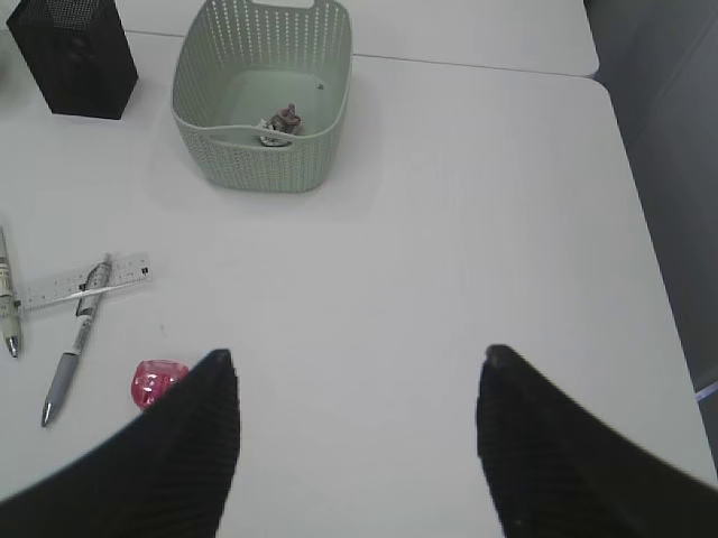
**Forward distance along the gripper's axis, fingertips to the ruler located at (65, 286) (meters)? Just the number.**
0.318

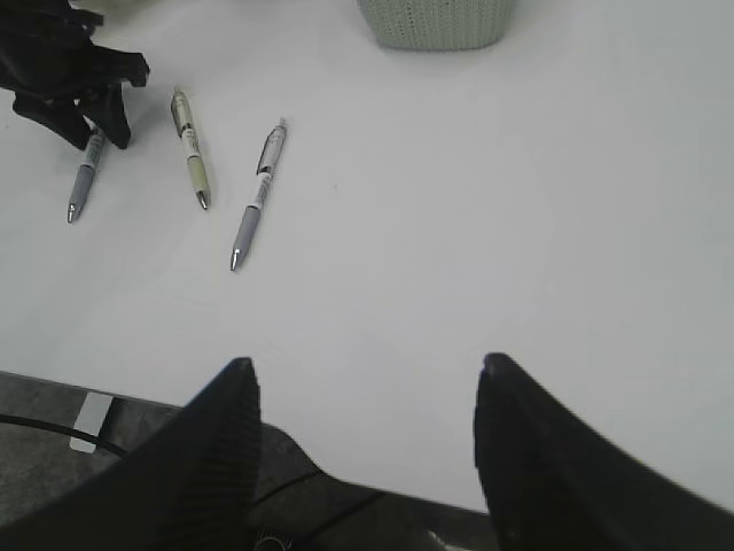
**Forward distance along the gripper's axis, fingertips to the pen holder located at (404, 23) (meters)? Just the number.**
0.419

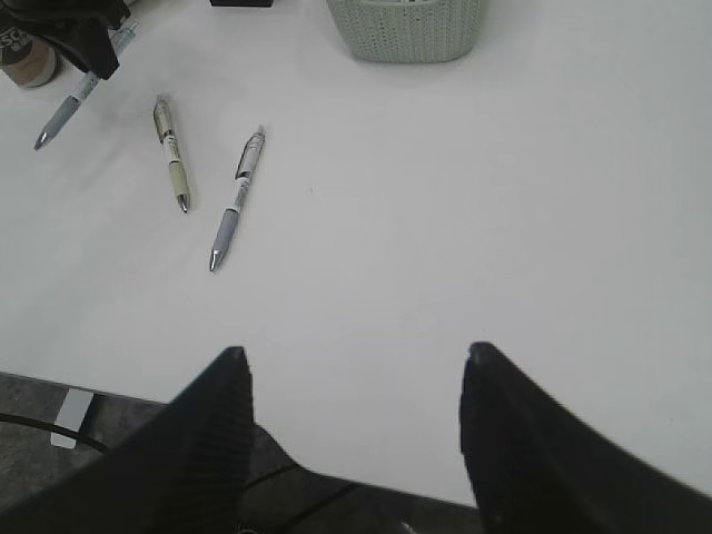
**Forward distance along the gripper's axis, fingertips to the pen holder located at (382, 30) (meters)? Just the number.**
0.416

